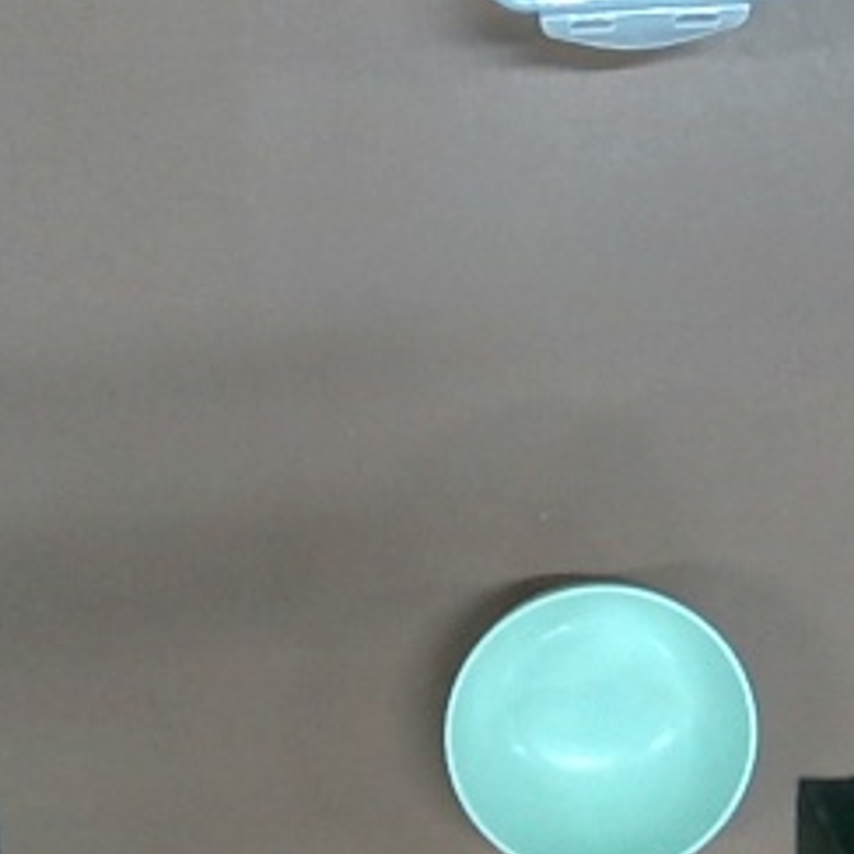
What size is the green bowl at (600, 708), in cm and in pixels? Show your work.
Real size: about 13.4 cm
Edge pixels: (495, 841), (708, 628)
Size in pixels = sqrt((708 - 495)^2 + (841 - 628)^2) = 301 px
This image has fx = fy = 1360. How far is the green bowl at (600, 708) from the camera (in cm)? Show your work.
Depth = focal length * real size / size in pixels = 1360 * 13.4 / 301 = 60.5 cm
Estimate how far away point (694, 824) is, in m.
0.604
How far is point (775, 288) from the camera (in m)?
0.608
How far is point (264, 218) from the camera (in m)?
0.605
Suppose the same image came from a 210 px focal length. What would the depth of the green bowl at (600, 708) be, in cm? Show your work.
Depth = focal length * real size / size in pixels = 210 * 13.4 / 301 = 9.3 cm
